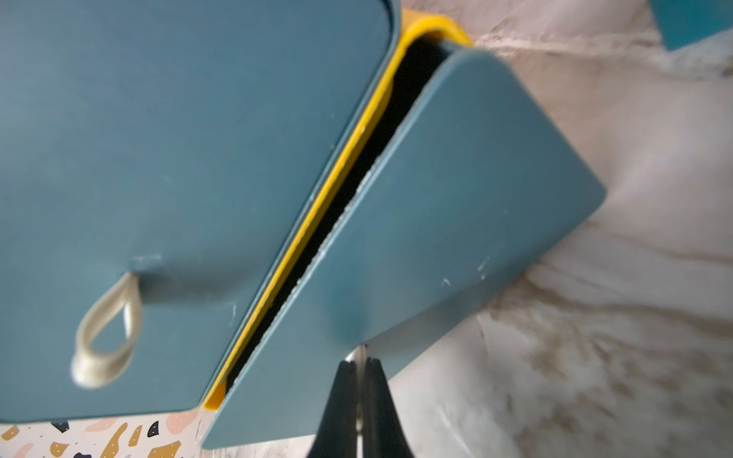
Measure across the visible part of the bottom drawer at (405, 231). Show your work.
Physical size ~ 11.6 cm
Opposite edges: (240, 372), (544, 114)
Apparent size = sqrt((544 - 240)**2 + (372 - 114)**2) = 399 px
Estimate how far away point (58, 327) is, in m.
0.067
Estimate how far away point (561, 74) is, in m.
0.100
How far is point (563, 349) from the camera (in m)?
0.079
